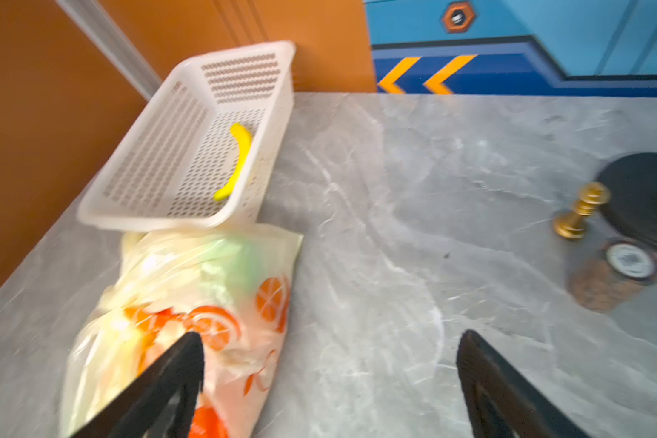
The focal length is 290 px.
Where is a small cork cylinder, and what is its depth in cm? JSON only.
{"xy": [624, 268], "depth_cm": 23.2}
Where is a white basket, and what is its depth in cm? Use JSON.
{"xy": [173, 161], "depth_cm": 54.6}
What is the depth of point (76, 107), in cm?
63.8
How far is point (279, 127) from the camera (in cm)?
49.6
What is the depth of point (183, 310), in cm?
25.9
